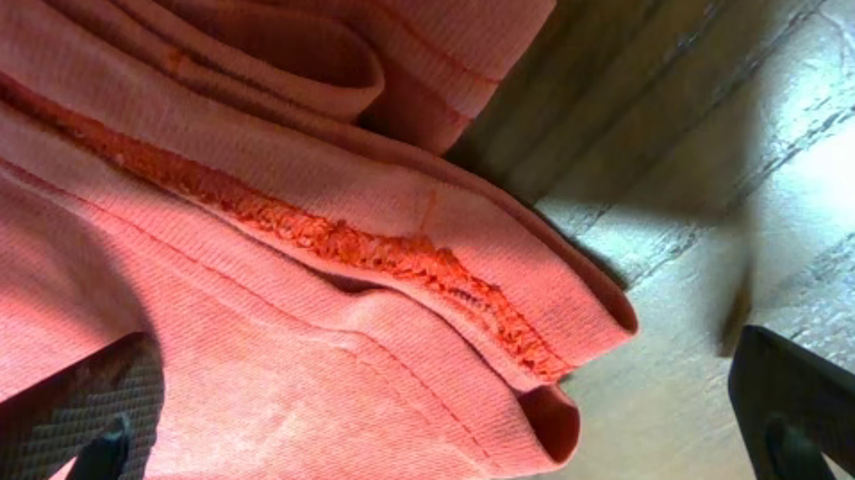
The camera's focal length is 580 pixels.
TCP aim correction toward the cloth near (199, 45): 24 mm left and 58 mm up
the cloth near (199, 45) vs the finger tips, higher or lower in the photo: higher
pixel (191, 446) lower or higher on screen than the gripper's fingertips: lower
